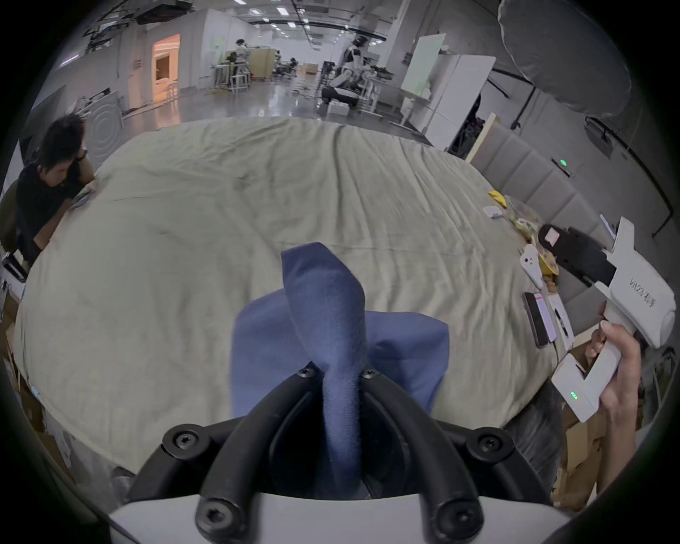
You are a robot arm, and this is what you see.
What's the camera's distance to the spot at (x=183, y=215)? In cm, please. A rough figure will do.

30 cm.

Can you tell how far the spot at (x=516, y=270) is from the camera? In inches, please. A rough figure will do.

18 in.

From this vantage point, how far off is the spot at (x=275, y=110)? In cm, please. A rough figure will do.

238 cm.

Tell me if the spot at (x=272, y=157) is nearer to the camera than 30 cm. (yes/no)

No.

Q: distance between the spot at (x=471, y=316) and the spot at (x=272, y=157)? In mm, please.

598 mm.

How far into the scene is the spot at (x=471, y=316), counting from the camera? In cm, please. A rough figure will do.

33 cm.

